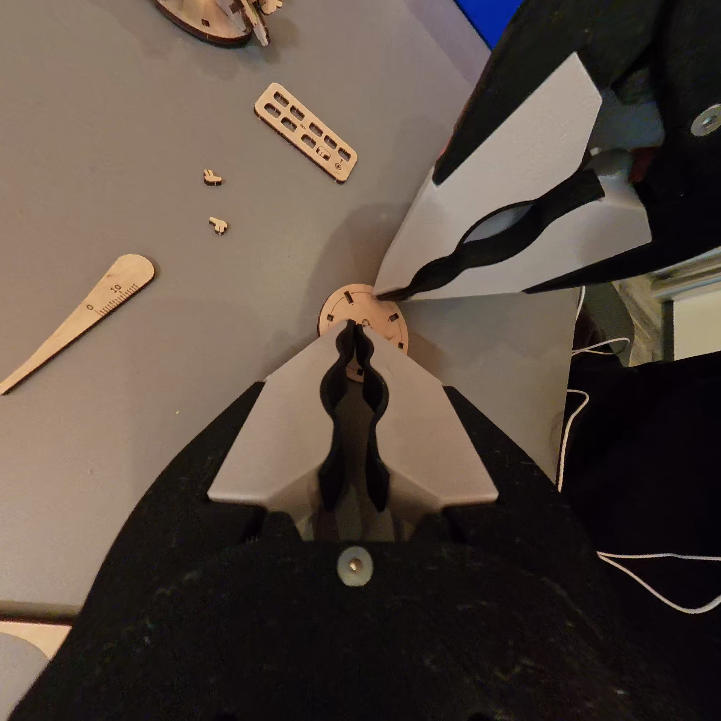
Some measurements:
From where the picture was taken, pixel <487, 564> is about 5.1 cm away.
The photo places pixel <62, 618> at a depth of 9.0 cm.
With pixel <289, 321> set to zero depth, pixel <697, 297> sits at 223.4 cm.
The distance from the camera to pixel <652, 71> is 6.8 cm.
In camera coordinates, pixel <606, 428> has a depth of 23.2 cm.
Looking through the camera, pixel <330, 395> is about 9.6 cm away.
